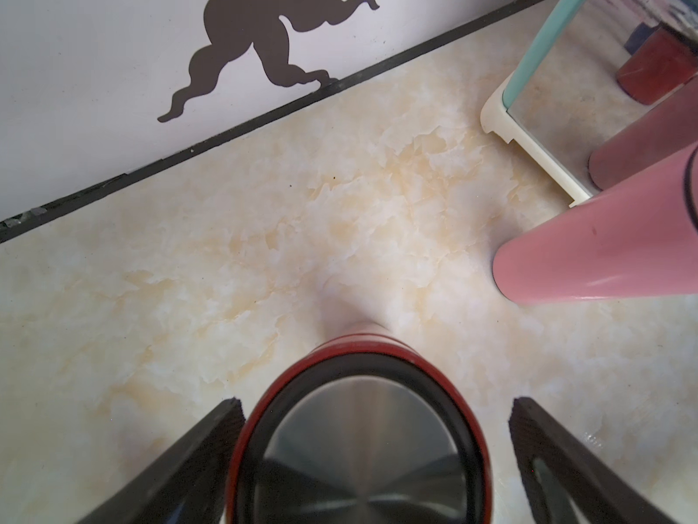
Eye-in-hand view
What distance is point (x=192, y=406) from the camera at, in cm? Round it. Approximately 28 centimetres.
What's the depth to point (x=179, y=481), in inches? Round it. 3 inches, roughly.
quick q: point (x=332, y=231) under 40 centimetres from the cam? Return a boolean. true
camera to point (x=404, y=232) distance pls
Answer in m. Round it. About 0.30 metres from the camera.
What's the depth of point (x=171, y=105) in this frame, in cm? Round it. 30 centimetres from the camera.
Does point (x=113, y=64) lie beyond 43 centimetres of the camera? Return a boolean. false
